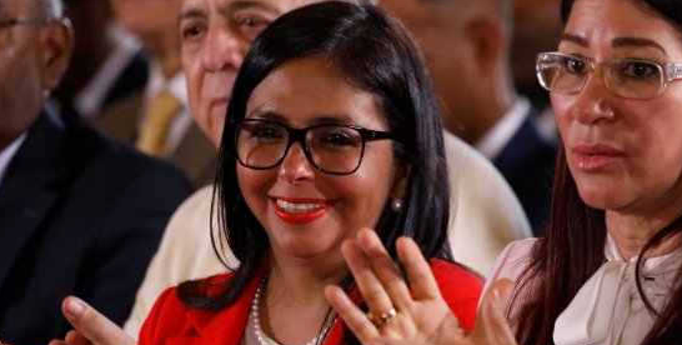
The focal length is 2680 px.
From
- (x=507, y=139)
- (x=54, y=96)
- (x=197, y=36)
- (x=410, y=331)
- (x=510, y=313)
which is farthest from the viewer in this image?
(x=54, y=96)

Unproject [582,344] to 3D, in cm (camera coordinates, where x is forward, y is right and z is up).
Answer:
(378, 34, -24)

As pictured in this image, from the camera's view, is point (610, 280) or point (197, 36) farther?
point (197, 36)

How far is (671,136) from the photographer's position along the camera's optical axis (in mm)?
3664

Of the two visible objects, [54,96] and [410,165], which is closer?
[410,165]

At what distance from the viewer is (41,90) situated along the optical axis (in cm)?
651

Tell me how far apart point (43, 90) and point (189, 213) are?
882 millimetres

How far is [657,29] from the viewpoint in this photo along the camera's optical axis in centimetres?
365

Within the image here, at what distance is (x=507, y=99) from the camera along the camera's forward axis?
818 centimetres

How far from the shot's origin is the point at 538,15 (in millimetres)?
9680

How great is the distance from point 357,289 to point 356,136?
0.80 feet

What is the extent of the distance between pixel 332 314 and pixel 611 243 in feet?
1.71

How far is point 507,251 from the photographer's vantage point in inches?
170

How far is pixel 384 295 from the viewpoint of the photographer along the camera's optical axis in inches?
140

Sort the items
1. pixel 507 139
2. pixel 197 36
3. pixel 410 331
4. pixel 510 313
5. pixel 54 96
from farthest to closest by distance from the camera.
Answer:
pixel 54 96
pixel 507 139
pixel 197 36
pixel 510 313
pixel 410 331

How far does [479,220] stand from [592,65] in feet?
5.94

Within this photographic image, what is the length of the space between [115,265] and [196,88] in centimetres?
52

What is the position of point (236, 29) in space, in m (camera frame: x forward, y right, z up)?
(5.62, -0.22, 0.30)

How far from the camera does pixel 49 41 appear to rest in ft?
21.5

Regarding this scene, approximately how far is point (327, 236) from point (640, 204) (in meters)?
0.63

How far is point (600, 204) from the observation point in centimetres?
375

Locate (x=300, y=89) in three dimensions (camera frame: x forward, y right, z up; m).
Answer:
(4.20, -0.06, 0.13)

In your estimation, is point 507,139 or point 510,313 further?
point 507,139
